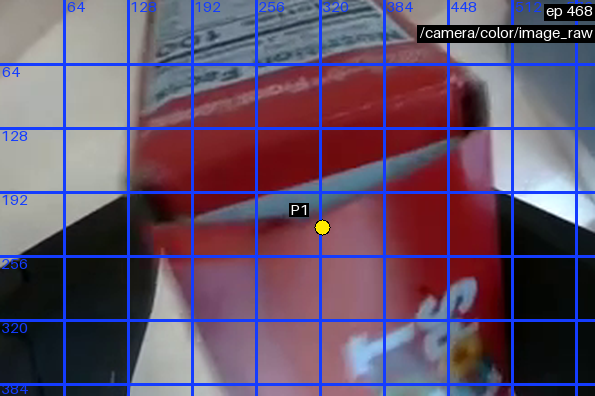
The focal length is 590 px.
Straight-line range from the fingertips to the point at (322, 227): 5 centimetres.
